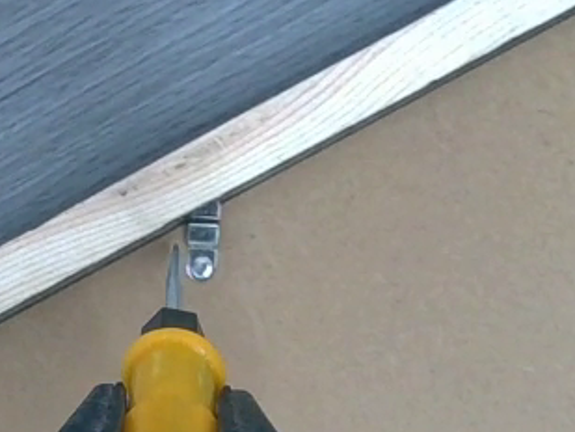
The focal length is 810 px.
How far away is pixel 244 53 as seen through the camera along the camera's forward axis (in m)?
0.222

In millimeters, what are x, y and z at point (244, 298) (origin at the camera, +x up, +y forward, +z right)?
(-22, 212, -12)

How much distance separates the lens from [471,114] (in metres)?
0.218

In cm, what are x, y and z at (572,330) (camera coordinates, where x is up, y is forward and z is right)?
(-3.0, 21.7, 7.3)

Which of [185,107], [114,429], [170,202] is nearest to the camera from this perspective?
[114,429]

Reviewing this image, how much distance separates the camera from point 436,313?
0.706 feet

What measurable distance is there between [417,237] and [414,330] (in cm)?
2.4

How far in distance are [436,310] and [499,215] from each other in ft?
0.095

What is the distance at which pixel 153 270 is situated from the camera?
21.1 cm

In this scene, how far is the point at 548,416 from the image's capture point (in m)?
0.216

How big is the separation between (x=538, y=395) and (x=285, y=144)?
0.093m

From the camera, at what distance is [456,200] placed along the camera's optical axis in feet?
0.711

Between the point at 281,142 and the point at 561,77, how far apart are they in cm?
7.4

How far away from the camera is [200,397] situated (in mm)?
131

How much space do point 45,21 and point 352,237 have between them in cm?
10.1

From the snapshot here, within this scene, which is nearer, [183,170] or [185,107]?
[183,170]

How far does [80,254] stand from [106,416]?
3.49 inches

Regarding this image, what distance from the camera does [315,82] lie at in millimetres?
204

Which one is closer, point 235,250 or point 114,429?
point 114,429

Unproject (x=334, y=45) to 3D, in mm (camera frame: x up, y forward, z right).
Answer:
(45, 224, 11)

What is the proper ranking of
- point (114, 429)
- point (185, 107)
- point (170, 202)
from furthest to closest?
point (185, 107), point (170, 202), point (114, 429)

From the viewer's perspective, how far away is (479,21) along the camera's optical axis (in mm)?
207

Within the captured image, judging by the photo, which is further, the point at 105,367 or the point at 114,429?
the point at 105,367
